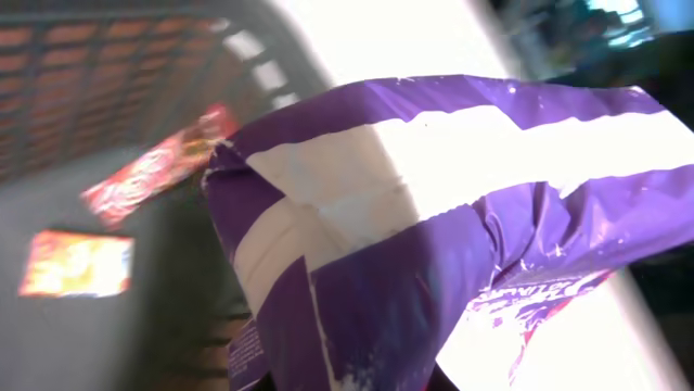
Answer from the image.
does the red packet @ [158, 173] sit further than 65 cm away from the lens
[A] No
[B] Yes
A
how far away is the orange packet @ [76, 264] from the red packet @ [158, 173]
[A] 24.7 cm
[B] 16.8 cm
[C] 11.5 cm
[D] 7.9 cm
C
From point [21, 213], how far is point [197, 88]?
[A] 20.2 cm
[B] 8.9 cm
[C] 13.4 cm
A
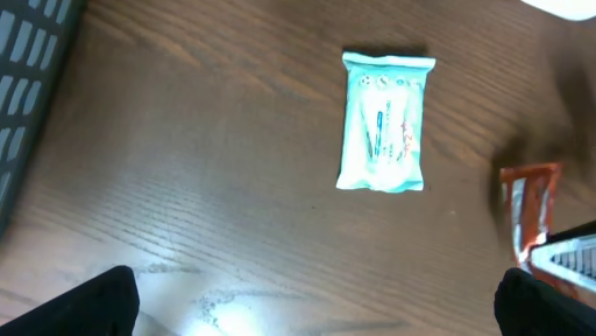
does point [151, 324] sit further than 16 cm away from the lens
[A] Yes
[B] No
A
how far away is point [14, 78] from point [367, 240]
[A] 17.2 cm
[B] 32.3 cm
B
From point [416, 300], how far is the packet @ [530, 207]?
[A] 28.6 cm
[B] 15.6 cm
B
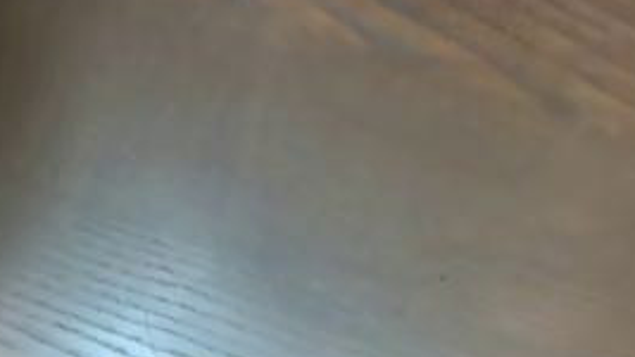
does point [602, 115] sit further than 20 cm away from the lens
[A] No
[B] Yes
B
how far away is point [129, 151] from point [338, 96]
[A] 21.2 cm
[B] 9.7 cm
B
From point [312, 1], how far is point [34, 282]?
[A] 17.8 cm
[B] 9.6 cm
A
